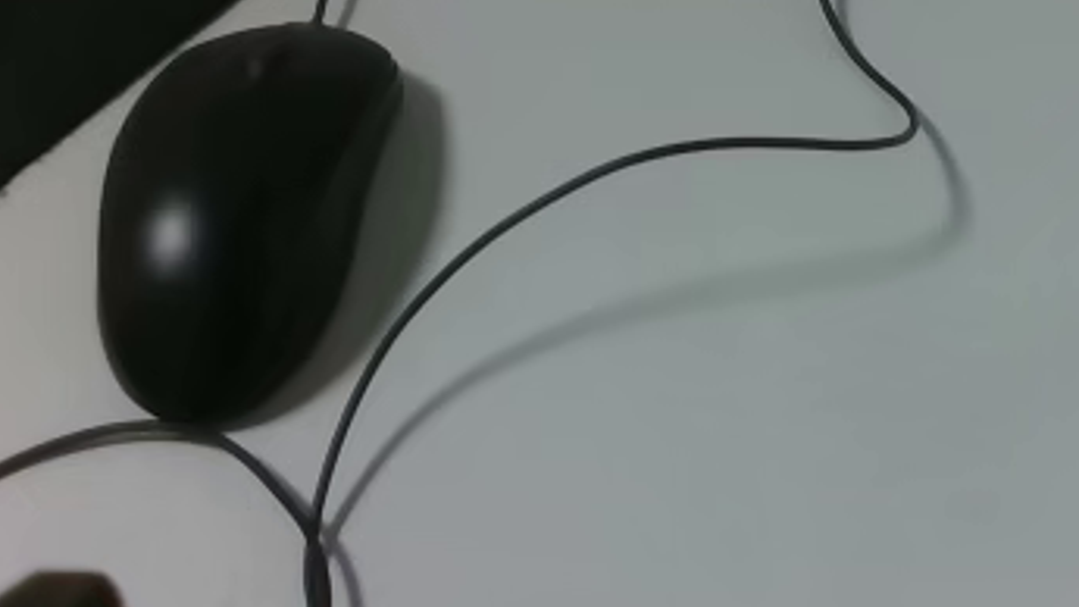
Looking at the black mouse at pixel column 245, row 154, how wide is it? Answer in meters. Approximately 0.058 meters.
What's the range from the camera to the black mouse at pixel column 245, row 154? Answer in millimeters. Looks like 449 millimeters.
